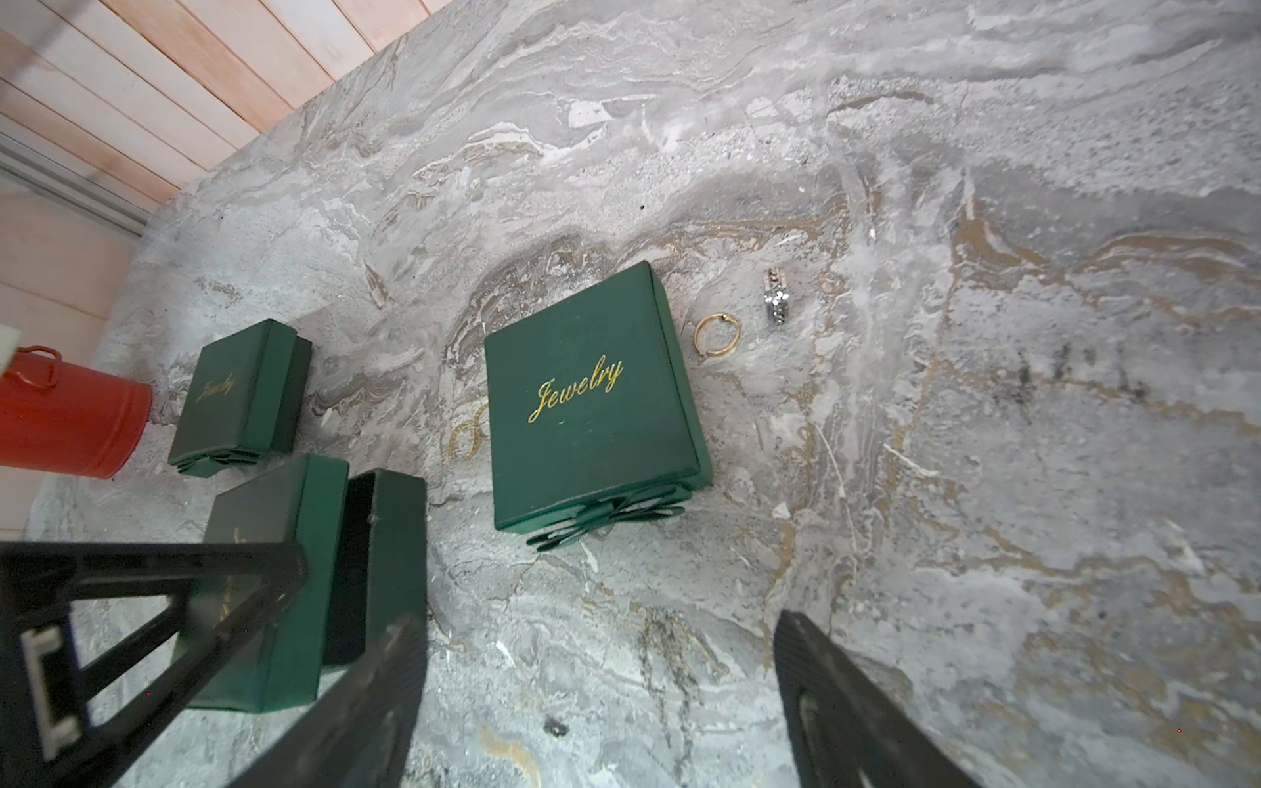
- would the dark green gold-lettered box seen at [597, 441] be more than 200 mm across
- nope
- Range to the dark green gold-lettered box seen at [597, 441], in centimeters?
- about 16.8 cm
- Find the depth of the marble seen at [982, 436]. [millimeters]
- about 147 mm
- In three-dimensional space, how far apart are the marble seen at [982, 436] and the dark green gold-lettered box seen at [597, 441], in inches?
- about 5.2 in
